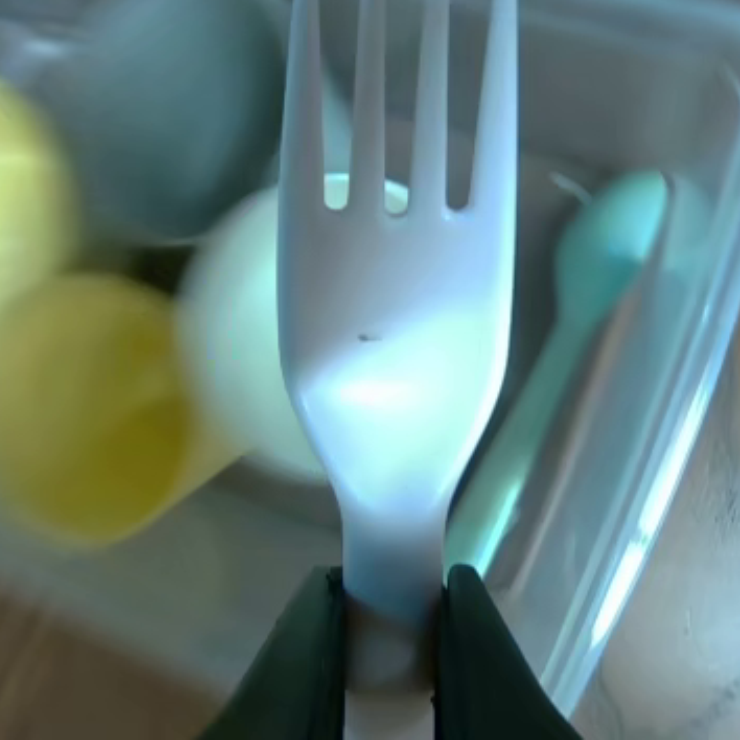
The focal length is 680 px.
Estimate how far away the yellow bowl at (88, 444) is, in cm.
20.3
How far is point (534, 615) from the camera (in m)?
0.248
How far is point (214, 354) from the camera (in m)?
0.180
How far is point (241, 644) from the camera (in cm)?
27.4
